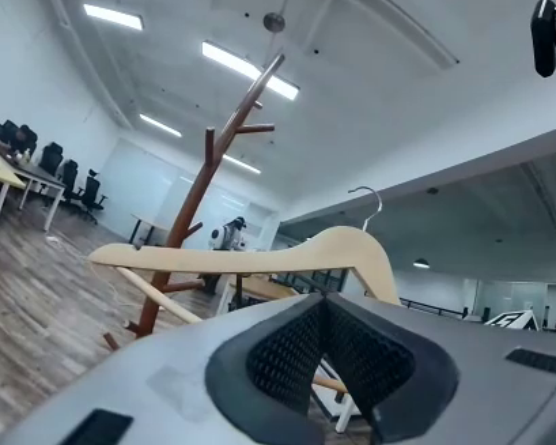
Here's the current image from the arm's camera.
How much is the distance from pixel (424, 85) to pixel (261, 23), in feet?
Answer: My estimate is 7.2 feet.
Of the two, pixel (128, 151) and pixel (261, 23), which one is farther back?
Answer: Pixel (128, 151), it's more distant.
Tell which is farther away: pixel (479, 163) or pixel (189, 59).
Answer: Pixel (189, 59) is farther.
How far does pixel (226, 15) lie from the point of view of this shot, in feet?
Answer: About 6.4 feet from the camera.
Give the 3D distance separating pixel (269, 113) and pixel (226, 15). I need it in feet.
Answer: The distance is about 6.6 feet.
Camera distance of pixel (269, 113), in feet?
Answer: Maybe 12.4 feet.
